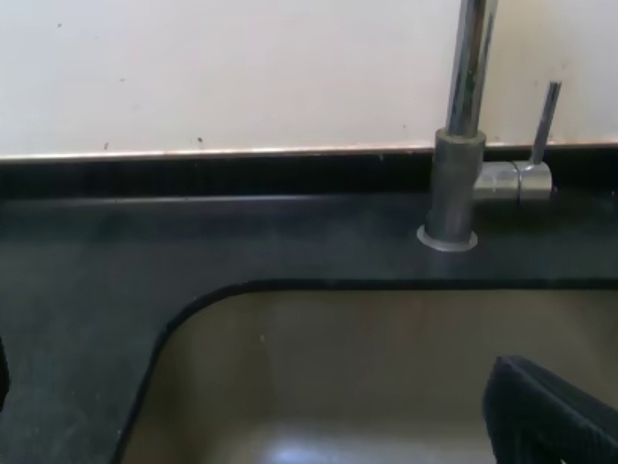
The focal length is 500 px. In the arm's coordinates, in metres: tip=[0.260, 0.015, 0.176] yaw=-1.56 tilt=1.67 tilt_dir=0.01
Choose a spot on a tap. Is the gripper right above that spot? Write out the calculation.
Tap: pixel (467, 88)
Going straight down, the gripper lands: below the picture
Offset right in the picture ~ 0.133 m
Offset up in the picture ~ 0.286 m
Picture right, in the arm's axes = (cos(yaw), sin(yaw)) = (cos(-1.56), sin(-1.56)) = (0.011, -1.000)
Picture up, in the arm's axes = (-sin(yaw), cos(yaw)) = (1.000, 0.011)
Move = offset right * picture right + offset up * picture up = 0.133 * (0.011, -1.000) + 0.286 * (1.000, 0.011) = (0.287, -0.130) m
Goal = tip + move = (0.260, 0.015) + (0.287, -0.130) = (0.547, -0.115) m
Length of the move = sqrt(0.287**2 + (-0.130)**2) = 0.315 m
Lined up (within 0.02 m)? 0.315 >= 0.02, so no
